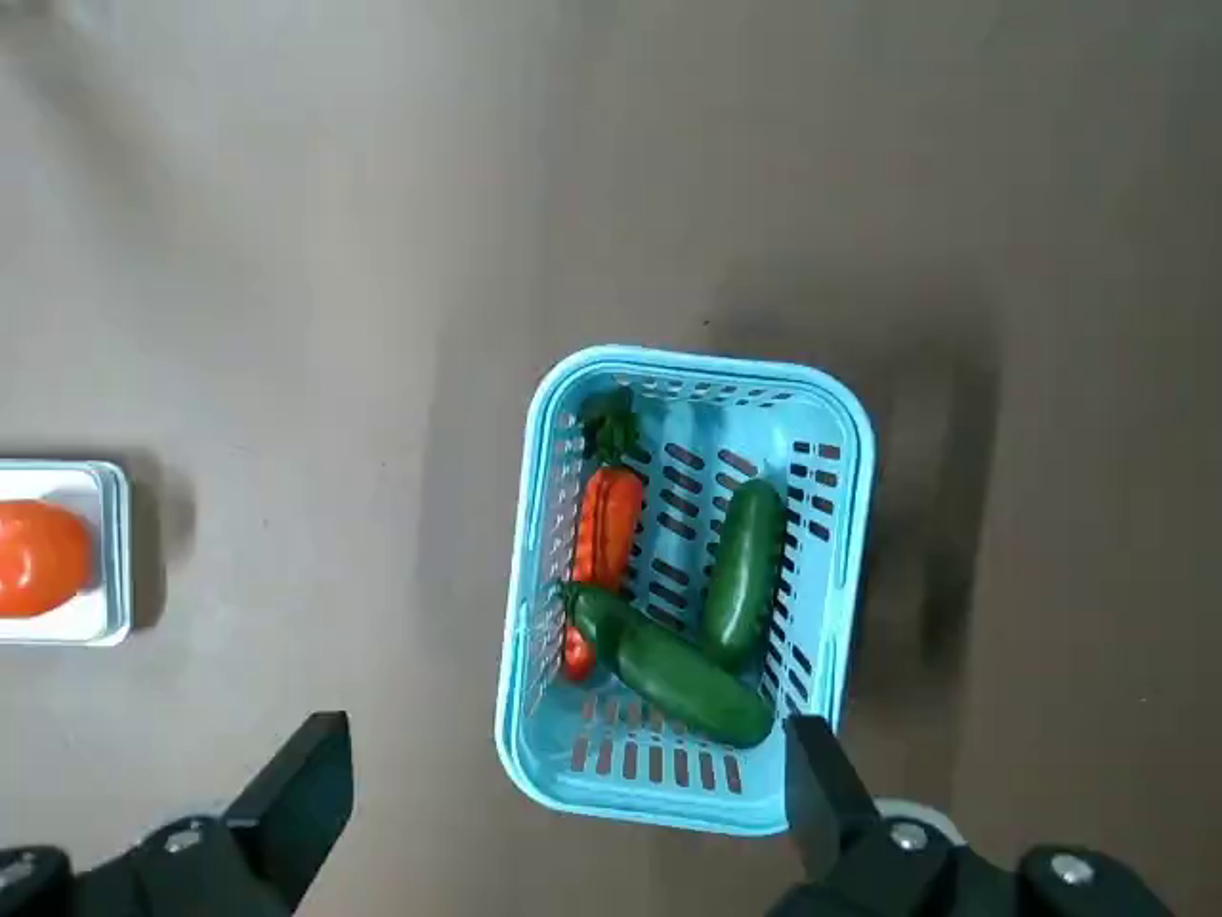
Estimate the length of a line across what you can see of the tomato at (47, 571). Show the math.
True span ≈ 7.6 cm
Opposite edges: (47, 505), (47, 612)
Apparent span = 612 - 505 = 107 px
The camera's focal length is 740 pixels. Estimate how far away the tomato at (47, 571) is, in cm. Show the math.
Distance from the camera = focal length * true span / apparent span = 740 * 7.6 / 107 = 52.6 cm
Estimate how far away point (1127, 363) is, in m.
0.555
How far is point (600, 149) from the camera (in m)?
0.567
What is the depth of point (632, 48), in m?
0.562
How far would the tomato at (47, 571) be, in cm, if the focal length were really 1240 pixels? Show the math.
Distance from the camera = focal length * true span / apparent span = 1240 * 7.6 / 107 = 88.1 cm
